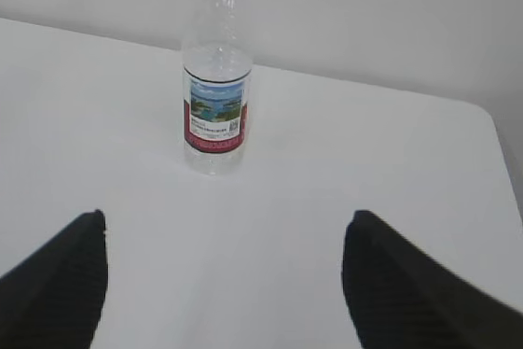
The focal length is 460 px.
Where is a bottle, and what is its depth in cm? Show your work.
Position in the image: (217, 60)
Edge pixels: (183, 62), (252, 60)
Apparent size = √((252 - 183)² + (62 - 60)²) = 69 px
Physical size ≈ 5.9 cm
Distance = focal length · physical size / apparent size = 460 · 5.9 / 69 = 39.3 cm
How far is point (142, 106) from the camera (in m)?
0.547
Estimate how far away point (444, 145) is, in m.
0.523
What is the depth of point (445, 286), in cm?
8.0
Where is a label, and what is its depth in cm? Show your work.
Position in the image: (215, 106)
Edge pixels: (184, 110), (246, 113)
Apparent size = √((246 - 184)² + (113 - 110)²) = 62 px
Physical size ≈ 5.9 cm
Distance = focal length · physical size / apparent size = 460 · 5.9 / 62 = 43.8 cm
